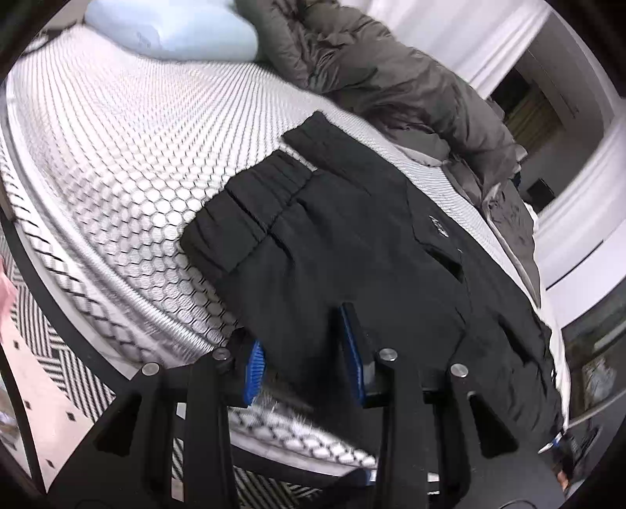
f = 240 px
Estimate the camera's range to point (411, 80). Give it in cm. 52 cm
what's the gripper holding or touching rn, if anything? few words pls not clearly holding anything
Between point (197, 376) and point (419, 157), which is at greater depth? Point (419, 157)
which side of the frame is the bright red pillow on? The pillow is light blue, not red, and it's at the upper left.
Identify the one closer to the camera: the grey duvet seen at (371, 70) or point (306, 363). Point (306, 363)
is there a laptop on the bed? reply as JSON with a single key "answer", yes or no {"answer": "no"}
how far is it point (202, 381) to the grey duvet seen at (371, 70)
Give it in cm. 74 cm
